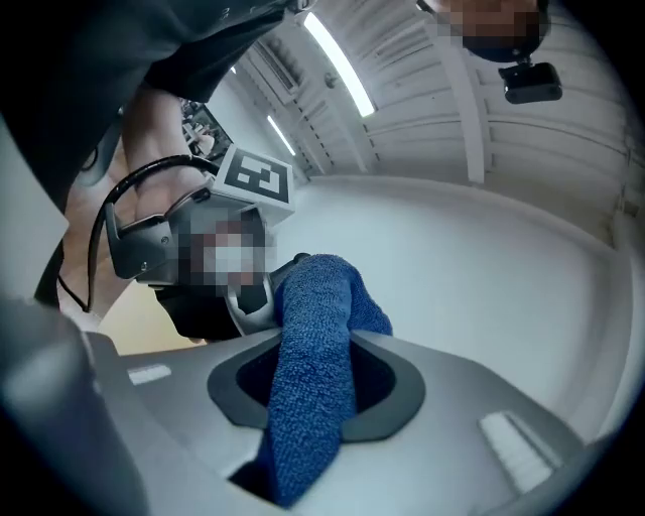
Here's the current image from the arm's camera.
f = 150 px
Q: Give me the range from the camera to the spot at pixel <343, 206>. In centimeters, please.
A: 207.1
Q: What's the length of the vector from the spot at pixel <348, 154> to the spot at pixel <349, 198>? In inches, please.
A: 47.5
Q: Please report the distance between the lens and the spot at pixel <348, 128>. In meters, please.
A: 1.841
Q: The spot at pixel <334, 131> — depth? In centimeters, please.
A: 240.8
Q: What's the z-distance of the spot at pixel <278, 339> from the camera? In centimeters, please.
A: 8.3
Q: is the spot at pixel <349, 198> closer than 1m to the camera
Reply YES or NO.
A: NO
